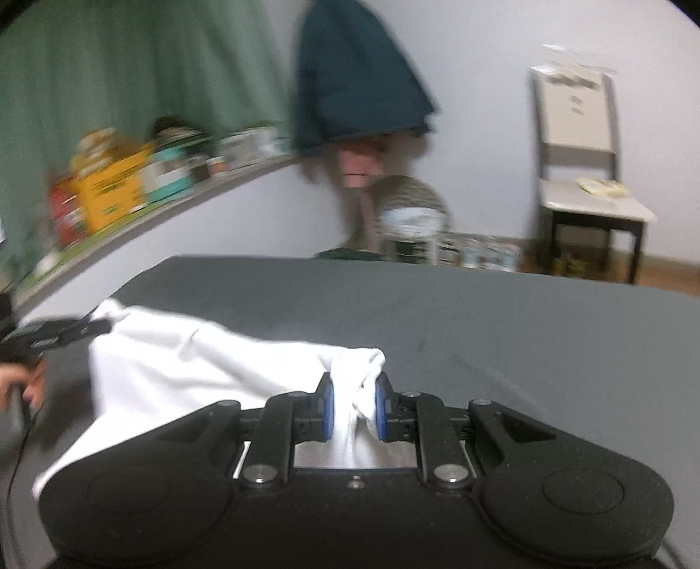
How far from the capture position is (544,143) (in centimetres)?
114.4

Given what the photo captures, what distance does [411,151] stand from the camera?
4.902ft

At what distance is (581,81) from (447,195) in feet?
3.047

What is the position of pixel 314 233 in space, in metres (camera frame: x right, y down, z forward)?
(-0.188, -0.323, 1.563)

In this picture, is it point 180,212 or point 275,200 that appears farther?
point 275,200

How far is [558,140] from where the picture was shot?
43.07 inches

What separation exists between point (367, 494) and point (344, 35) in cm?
140.4

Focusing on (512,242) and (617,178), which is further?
(512,242)

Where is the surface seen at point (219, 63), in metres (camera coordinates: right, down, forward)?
(-0.583, -1.034, 1.065)

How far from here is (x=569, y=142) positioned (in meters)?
1.075

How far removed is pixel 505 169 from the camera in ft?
4.453

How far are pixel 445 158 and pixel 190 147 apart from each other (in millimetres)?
1197

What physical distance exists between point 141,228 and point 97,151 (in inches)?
17.55

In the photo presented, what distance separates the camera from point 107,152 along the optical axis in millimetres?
853

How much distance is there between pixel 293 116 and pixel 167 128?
1.917 ft

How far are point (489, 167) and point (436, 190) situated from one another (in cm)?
30.2

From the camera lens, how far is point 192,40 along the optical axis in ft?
3.268

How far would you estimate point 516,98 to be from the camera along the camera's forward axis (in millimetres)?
1143

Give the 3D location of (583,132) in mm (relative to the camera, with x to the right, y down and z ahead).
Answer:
(1011, -733, 1026)

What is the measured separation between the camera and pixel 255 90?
109.9 cm

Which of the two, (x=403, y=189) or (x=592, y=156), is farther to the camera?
(x=403, y=189)
